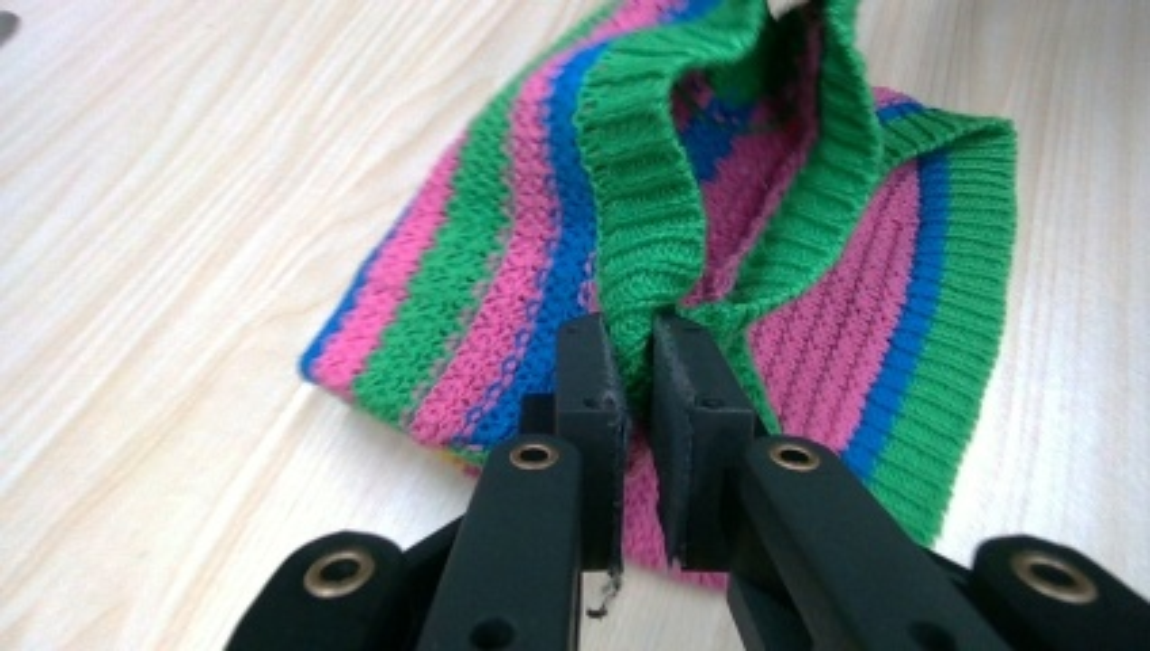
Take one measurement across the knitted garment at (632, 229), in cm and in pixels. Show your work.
Real size ≈ 14.5 cm
Edge pixels: (422, 193), (1005, 293)
Size in pixels = √((1005 − 422)² + (293 − 193)²) = 592 px
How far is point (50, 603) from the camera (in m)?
0.143
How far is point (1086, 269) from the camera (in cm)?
15.6
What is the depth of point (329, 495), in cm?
14.9
